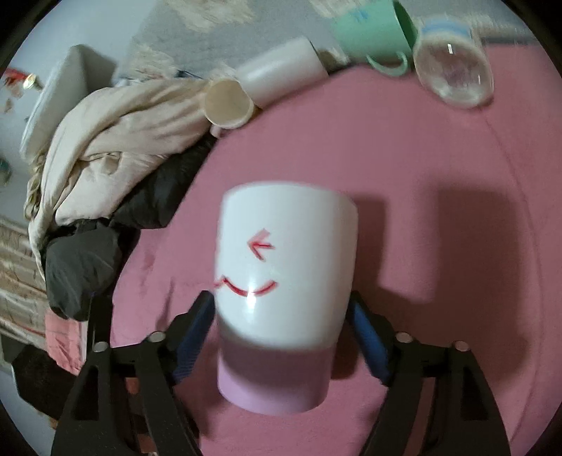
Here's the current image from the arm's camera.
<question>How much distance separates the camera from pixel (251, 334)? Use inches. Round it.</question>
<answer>3</answer>
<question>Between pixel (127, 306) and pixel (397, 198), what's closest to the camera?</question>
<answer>pixel (397, 198)</answer>
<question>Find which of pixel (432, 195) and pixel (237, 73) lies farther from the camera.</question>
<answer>pixel (237, 73)</answer>
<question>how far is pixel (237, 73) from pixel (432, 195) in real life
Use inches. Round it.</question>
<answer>11</answer>
